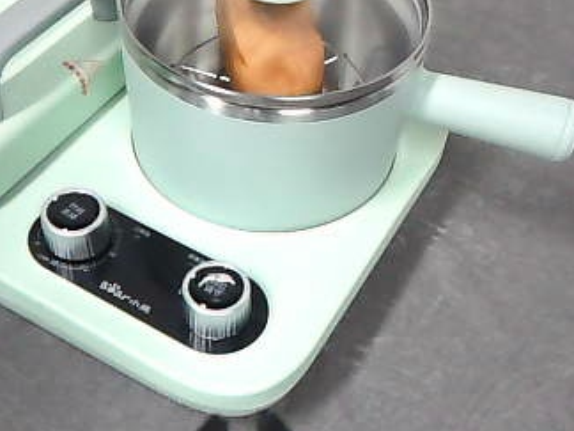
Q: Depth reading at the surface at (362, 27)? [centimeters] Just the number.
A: 45.3
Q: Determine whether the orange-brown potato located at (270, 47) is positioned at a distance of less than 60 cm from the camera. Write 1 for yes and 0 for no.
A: 1
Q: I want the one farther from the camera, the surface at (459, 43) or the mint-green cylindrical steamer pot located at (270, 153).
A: surface at (459, 43)
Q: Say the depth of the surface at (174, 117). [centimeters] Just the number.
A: 38.3
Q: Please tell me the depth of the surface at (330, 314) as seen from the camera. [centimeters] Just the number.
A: 39.2
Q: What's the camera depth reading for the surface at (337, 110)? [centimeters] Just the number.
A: 36.6
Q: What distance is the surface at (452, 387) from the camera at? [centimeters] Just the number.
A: 43.4
